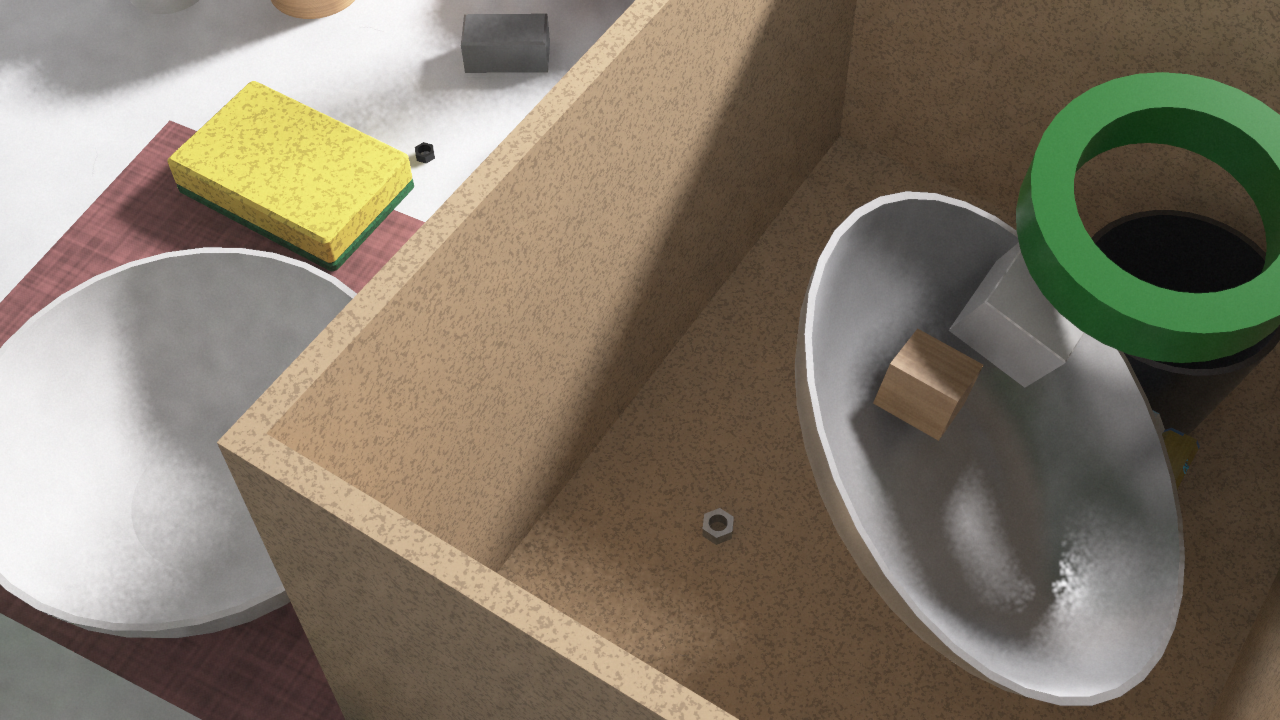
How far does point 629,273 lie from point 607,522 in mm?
114

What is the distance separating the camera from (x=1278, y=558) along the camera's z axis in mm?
659

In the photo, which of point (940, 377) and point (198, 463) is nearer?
point (940, 377)

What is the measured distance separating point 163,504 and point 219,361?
0.234 ft

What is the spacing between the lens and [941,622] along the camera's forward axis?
0.528 metres

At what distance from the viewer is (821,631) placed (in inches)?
25.37

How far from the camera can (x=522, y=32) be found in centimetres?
82.6

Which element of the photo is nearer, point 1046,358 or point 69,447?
point 1046,358

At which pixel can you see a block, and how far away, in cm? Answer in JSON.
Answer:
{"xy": [927, 384], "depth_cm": 54.2}

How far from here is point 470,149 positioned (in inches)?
31.83

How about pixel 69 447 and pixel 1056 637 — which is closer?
pixel 1056 637

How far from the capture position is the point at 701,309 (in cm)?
73.9

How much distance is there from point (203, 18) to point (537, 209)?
1.376ft

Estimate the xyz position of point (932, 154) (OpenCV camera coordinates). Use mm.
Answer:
(147, -103, 775)

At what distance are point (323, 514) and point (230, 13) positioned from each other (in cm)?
51.5

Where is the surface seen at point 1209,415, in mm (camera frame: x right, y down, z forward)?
(259, 25, 701)

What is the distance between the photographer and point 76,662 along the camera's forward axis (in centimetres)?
64.7

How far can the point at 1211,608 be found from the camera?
0.647 metres
